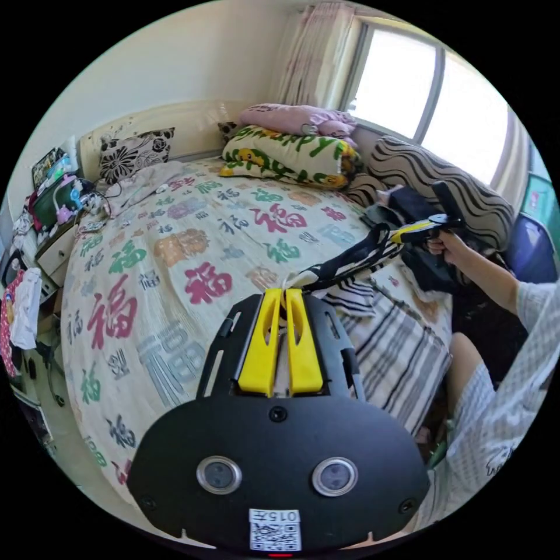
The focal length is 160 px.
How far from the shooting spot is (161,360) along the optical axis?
0.882 ft

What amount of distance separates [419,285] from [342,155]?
842mm

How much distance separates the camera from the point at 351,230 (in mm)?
695

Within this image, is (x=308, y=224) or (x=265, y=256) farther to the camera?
(x=308, y=224)

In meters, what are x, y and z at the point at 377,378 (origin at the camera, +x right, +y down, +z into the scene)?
(0.229, 0.225, 0.321)

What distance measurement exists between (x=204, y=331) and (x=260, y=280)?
0.635ft

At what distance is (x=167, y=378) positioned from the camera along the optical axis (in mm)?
251

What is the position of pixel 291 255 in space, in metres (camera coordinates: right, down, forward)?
(0.026, -0.095, 0.509)

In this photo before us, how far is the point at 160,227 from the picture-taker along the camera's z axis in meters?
0.51

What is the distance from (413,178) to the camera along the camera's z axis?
0.67 meters

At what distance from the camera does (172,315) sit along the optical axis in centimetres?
33.3

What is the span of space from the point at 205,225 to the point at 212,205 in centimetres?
16.4

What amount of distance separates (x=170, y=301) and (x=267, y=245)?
13.06 inches

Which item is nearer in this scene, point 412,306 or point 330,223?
point 412,306

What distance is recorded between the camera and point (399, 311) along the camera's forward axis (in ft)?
1.49

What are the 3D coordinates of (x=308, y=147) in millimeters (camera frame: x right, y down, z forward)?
(150, -805, 743)

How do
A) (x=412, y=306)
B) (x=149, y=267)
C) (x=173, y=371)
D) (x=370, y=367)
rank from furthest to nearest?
(x=412, y=306) → (x=149, y=267) → (x=370, y=367) → (x=173, y=371)

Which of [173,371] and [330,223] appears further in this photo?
[330,223]

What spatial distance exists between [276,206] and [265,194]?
0.14m

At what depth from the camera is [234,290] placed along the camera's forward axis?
16.07 inches

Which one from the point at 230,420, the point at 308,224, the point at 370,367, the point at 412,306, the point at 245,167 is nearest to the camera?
the point at 230,420

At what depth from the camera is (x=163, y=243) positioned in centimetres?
45.7

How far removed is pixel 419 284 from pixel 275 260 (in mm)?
558
